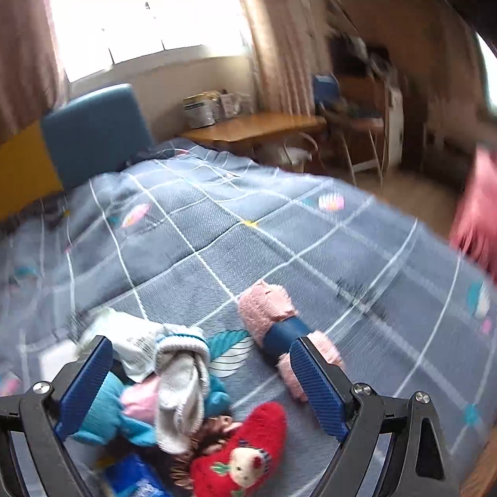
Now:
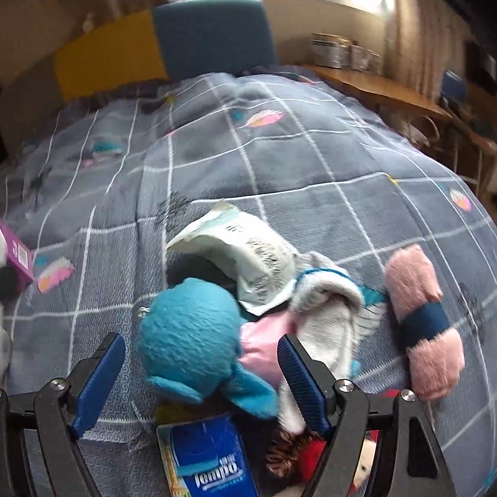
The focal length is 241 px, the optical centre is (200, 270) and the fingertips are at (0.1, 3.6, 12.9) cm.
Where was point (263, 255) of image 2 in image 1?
[133, 340]
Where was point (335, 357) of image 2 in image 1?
[185, 395]
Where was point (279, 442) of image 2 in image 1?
[175, 464]
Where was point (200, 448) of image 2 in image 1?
[123, 479]
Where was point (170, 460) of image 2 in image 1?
[109, 492]
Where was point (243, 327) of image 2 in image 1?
[124, 392]
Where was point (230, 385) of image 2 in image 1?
[122, 430]
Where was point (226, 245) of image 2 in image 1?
[109, 340]
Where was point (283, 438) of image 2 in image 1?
[178, 460]
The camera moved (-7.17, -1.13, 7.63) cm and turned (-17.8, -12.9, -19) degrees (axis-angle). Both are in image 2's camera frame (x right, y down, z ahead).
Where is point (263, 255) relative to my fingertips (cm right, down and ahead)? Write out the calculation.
Match in image 1: (133, 340)
Lens distortion: too large to triangulate
Depth ~ 18.0 cm
Right of the camera = (x - centre x) * depth / focal length = (263 - 200) * 18.0 / 241 = 4.7 cm
Down from the camera = (y - centre y) * depth / focal length = (255 - 270) * 18.0 / 241 = -1.1 cm
Offset = (right, down, depth) - fingertips = (4.7, -1.1, 18.0) - (0.1, 3.6, 12.9) = (4.6, -4.7, 5.1) cm
If I closed now, would that point be between the fingertips? no
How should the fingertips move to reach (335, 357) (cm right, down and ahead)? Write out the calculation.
Match in image 1: (185, 395)
Lens distortion: too large to triangulate
Depth ~ 11.6 cm
Right of the camera ~ 7.8 cm
Down from the camera ~ 5.0 cm
Offset = (right, down, depth) - fingertips = (7.8, 5.0, 11.6) - (0.1, 3.6, 12.9) = (7.7, 1.4, -1.3) cm
If I closed now, would that point be between the fingertips? no
